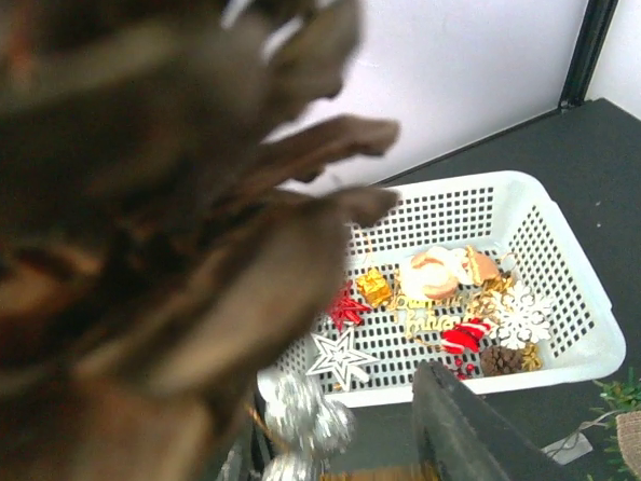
* **nearest pick (the surface at (x=337, y=335), the surface at (x=438, y=140)):** The surface at (x=337, y=335).
* **the surface at (x=379, y=102) range from camera:** 25.8 inches.
* **larger camera distance the surface at (x=520, y=107) or the surface at (x=571, y=182):** The surface at (x=520, y=107).
* **distance between the surface at (x=520, y=107) and the surface at (x=385, y=385):** 22.9 inches.
* **the surface at (x=380, y=367) z distance from camera:** 20.0 inches.
* **the surface at (x=385, y=385) camera range:** 19.4 inches.
